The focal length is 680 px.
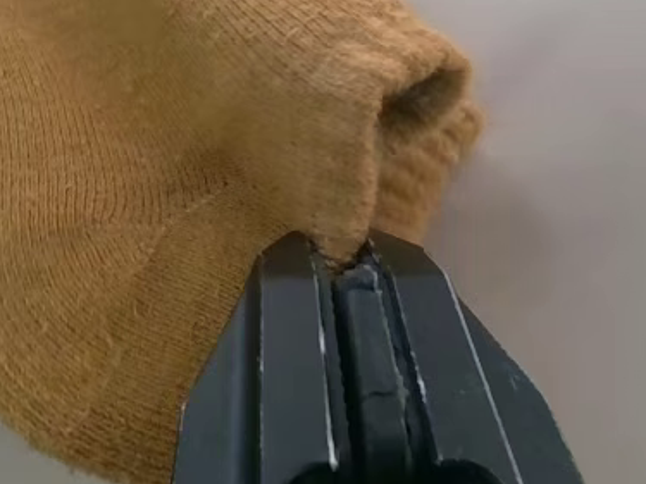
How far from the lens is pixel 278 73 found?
9.3 cm

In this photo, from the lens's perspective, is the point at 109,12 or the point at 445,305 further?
the point at 109,12

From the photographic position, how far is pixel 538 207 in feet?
0.402

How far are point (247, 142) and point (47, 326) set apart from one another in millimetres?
39

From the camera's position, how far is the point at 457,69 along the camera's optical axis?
0.095 meters

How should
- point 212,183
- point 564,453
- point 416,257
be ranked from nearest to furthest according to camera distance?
1. point 564,453
2. point 416,257
3. point 212,183

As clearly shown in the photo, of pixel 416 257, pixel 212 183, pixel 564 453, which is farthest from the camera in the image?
pixel 212 183

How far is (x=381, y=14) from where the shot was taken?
9.4 cm

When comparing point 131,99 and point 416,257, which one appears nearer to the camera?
point 416,257

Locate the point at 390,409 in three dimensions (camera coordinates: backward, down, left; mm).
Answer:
(-64, 15, -6)

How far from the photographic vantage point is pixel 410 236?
0.105 m

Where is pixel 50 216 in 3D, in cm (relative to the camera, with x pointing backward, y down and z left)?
(-10.3, -0.4, 4.2)

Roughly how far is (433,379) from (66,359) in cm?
5.3

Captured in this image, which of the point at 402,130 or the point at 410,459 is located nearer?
the point at 410,459

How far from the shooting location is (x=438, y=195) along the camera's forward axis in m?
0.125

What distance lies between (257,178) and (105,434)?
0.134ft

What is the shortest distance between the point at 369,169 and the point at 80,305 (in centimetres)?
4.6

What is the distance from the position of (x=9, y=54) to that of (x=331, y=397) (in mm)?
95

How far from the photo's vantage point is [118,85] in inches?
4.55

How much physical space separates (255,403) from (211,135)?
0.054 metres

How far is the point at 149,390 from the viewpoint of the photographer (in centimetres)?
9.1

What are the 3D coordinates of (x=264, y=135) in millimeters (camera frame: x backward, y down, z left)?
(-97, -15, 8)

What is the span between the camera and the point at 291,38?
9.4cm
